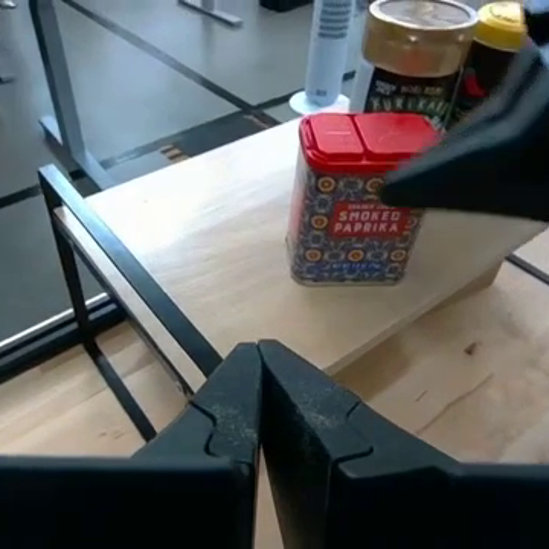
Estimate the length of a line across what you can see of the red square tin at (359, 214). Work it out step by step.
Physical size: about 8.9 cm
Endpoints: (352, 284), (371, 113)
Apparent size = sqrt((371 - 352)^2 + (284 - 113)^2) = 172 px
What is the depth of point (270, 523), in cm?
32.4
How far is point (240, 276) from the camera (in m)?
0.280
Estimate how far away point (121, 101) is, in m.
2.518
